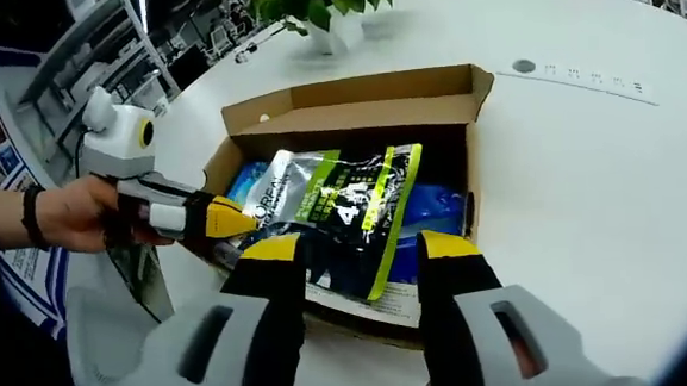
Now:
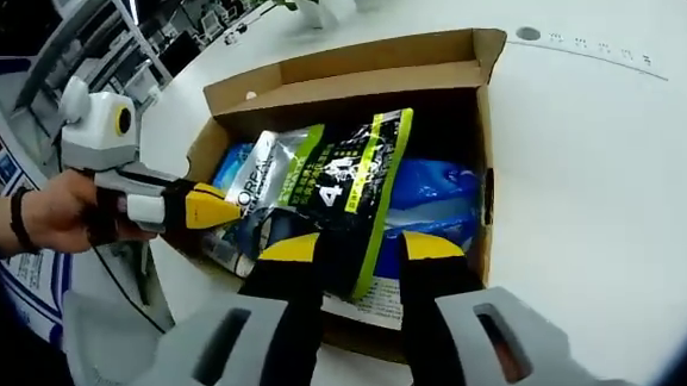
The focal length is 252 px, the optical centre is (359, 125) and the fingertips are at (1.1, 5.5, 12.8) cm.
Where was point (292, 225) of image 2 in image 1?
[311, 239]
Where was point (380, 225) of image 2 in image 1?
[393, 241]
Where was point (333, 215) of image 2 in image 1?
[351, 231]
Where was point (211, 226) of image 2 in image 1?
[228, 236]
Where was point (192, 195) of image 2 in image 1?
[212, 207]
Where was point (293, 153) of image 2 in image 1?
[310, 174]
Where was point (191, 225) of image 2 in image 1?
[210, 234]
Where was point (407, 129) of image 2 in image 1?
[417, 162]
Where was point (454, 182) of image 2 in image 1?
[444, 204]
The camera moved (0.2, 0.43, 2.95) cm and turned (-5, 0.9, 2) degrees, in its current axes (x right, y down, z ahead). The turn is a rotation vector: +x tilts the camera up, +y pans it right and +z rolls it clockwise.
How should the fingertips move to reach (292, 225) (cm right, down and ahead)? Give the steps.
Match in image 1: (311, 239)
Lens distortion: too large to triangulate
Depth ≈ 14.6 cm
Right of the camera ≈ -4.2 cm
Down from the camera ≈ 6.4 cm
Offset = (right, down, depth) - fingertips = (-4.2, 6.4, 14.6) - (1.1, 5.5, 12.8) = (-5.3, 0.9, 1.8) cm
If I closed now, would that point be between the fingertips? no
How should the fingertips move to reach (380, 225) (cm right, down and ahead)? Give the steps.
Match in image 1: (393, 241)
Lens distortion: too large to triangulate
Depth ≈ 12.6 cm
Right of the camera ≈ 1.1 cm
Down from the camera ≈ 5.3 cm
Offset = (right, down, depth) - fingertips = (1.1, 5.3, 12.6) - (1.1, 5.5, 12.8) = (0.0, -0.2, -0.2) cm
If I closed now, would that point be between the fingertips? yes
